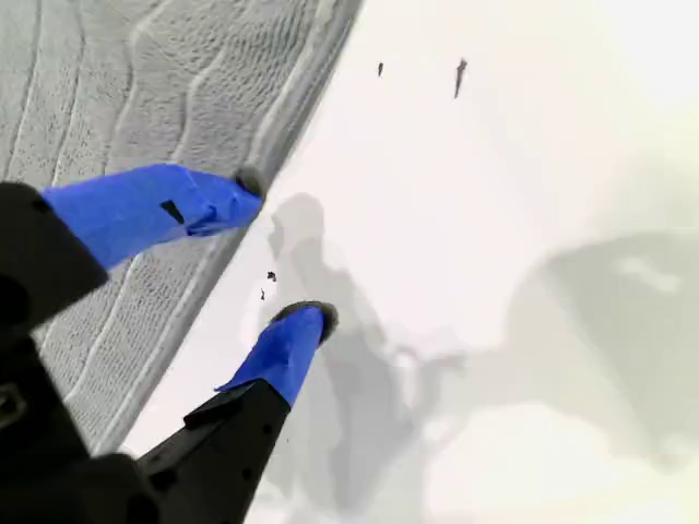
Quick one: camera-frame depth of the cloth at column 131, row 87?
7.6 in.

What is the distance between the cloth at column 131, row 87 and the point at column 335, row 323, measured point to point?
4.8 in.

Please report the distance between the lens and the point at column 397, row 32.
5.6 in.

